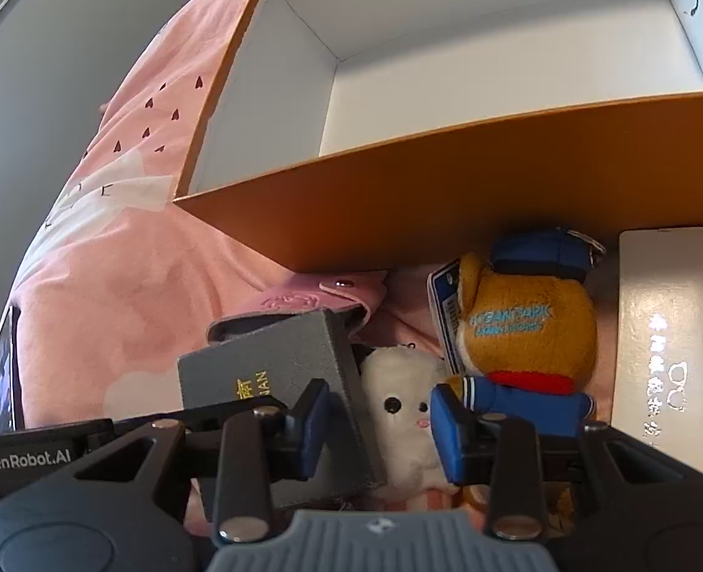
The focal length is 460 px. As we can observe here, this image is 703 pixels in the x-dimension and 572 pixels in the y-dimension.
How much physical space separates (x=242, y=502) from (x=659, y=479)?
0.072m

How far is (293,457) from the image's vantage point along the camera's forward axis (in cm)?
9.2

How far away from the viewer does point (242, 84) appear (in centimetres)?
28.7

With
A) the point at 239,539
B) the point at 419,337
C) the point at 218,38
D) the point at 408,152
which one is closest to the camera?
the point at 239,539

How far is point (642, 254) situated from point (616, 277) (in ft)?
0.068

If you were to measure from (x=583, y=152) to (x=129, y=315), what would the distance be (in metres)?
0.318

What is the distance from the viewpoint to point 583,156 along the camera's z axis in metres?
0.152

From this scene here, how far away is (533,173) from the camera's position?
16.8 cm

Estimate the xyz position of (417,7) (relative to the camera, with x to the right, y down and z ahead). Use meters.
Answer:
(0.049, -0.222, 0.319)

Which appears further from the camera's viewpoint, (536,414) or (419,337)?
(419,337)

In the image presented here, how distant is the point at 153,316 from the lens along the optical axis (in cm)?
33.3

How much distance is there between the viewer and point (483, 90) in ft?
0.941

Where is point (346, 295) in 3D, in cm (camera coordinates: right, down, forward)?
(-0.3, 0.5, 24.5)

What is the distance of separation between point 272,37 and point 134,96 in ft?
1.009

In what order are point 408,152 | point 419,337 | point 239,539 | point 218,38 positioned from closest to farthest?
point 239,539 → point 408,152 → point 419,337 → point 218,38

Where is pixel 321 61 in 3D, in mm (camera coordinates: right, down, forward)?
(-28, -192, 363)

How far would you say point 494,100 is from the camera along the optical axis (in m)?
0.280

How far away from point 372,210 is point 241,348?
0.090m

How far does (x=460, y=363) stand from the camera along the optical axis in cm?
20.2

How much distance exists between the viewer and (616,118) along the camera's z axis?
0.422 feet

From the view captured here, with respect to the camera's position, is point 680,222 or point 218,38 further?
point 218,38

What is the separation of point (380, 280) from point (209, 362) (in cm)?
12.7

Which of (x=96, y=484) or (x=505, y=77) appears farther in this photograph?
(x=505, y=77)
